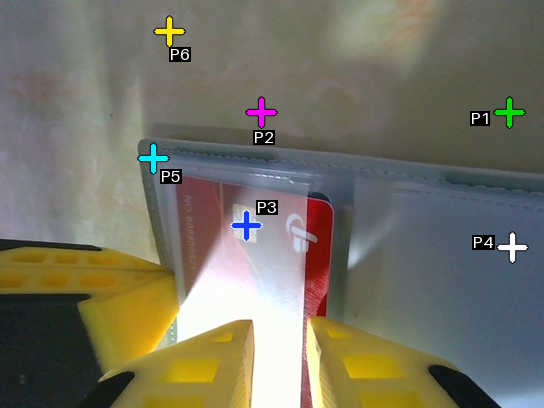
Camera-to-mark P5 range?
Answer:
4.7 inches
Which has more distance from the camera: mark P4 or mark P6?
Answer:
mark P6
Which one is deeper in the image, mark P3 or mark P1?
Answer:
mark P3
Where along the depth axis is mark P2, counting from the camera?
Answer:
3.8 inches
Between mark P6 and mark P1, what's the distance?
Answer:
4.0 inches
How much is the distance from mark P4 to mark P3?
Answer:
2.6 inches
